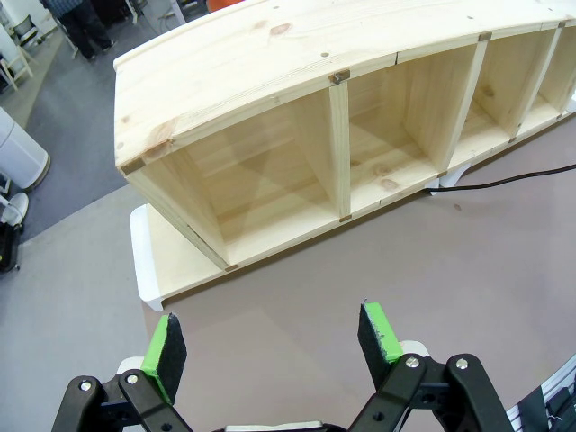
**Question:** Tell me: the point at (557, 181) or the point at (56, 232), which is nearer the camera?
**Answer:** The point at (557, 181) is nearer the lens.

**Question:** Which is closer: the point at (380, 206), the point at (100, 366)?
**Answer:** That's the point at (380, 206).

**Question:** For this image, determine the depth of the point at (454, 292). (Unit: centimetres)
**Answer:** Roughly 47.3 cm from the viewpoint.

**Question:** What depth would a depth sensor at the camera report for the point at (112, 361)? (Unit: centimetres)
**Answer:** Roughly 122.3 cm from the viewpoint.

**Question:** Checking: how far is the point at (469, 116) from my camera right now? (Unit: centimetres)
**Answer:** 53.8 cm, roughly.

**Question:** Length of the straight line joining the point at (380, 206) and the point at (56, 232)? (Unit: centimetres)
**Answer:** I'd say 190.3 cm.

